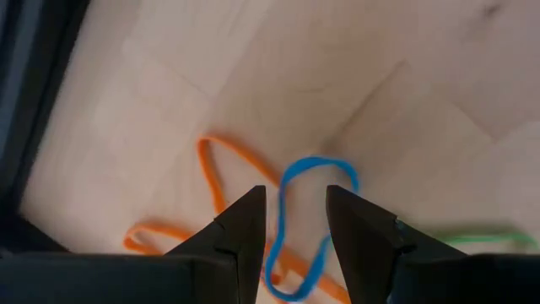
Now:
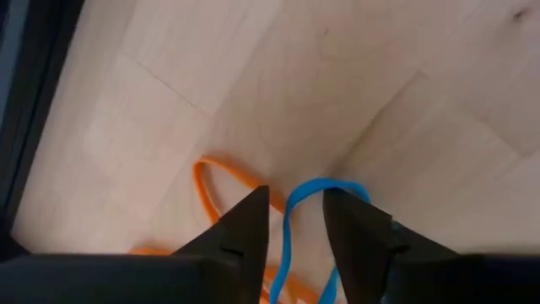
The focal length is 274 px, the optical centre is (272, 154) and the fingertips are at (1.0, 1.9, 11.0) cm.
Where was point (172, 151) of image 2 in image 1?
[177, 129]
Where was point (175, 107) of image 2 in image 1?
[180, 90]
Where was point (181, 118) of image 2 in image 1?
[186, 99]
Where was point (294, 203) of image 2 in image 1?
[289, 179]
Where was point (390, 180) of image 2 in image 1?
[376, 158]
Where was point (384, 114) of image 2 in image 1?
[372, 99]
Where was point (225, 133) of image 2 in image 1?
[226, 113]
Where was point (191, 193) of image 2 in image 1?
[194, 167]
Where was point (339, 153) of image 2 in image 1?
[330, 133]
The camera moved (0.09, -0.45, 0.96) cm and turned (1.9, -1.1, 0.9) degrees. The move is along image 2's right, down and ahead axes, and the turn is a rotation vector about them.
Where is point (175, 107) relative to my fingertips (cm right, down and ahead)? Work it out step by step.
Match in image 1: (180, 90)
Lens distortion: small, but the parallax is too slight for a reliable depth
Depth by eye ~ 10.8 cm
Right of the camera = (x - centre x) * depth / focal length = (175 - 272) * 10.8 / 274 = -3.8 cm
Down from the camera = (y - centre y) * depth / focal length = (107 - 154) * 10.8 / 274 = -1.9 cm
Offset = (right, down, depth) - fingertips = (-3.8, -1.9, 10.8) - (1.0, 1.9, 11.0) = (-4.8, -3.8, -0.2) cm
Between the fingers? no
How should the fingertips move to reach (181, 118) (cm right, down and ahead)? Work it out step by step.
Match in image 1: (186, 99)
Lens distortion: small
Corrected for the turn = (186, 99) rotated by (-1.9, 1.1, -0.9) degrees = (191, 110)
Shift in x = 191 - 181 = 10 px
Pixels from centre = 191 - 272 = -81 px
Depth = (focal length * move right - pixels from centre * move ahead) / shift = (274 * 0.09 - (-81) * 0.96) / 10 = (24.66 - (-77.76)) / 10 = 102.42 / 10 = 10.2 cm
Right of the camera = (x - centre x) * depth / focal length = (181 - 272) * 10.2 / 274 = -3.4 cm
Down from the camera = (y - centre y) * depth / focal length = (118 - 154) * 10.2 / 274 = -1.3 cm
Offset = (right, down, depth) - fingertips = (-3.4, -1.3, 10.2) - (1.0, 1.9, 11.0) = (-4.4, -3.2, -0.8) cm
Between the fingers? no
